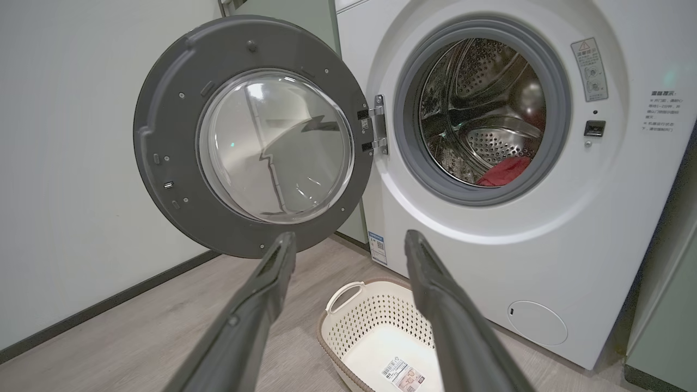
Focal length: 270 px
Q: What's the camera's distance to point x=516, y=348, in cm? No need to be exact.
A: 60 cm, roughly.
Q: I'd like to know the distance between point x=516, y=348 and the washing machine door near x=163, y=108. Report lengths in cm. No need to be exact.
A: The distance is about 86 cm.
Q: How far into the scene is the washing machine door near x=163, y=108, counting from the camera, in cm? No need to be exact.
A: 41 cm or so.
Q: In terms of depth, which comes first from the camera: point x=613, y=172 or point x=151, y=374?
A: Point x=613, y=172, it seems.
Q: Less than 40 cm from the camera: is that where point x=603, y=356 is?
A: No
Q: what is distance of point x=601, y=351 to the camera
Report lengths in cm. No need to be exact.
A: That's 47 cm.
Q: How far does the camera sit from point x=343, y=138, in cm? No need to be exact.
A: Point x=343, y=138 sits about 56 cm away.
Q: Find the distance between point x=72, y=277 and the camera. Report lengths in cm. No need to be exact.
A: The camera is 90 cm from point x=72, y=277.
